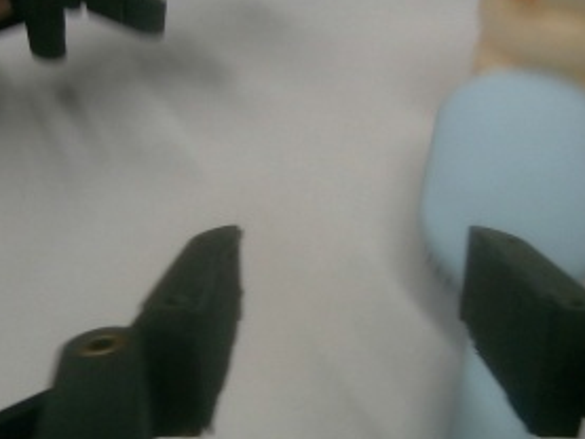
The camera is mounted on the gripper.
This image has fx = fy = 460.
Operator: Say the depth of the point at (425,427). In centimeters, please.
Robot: 15.5 centimetres
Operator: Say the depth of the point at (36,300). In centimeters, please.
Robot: 22.2 centimetres
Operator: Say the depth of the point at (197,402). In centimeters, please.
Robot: 6.7 centimetres
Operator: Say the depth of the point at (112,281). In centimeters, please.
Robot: 22.1 centimetres
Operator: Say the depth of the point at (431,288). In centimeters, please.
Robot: 18.9 centimetres
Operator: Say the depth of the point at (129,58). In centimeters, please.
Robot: 36.0 centimetres
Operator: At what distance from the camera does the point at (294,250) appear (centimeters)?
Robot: 21.5 centimetres
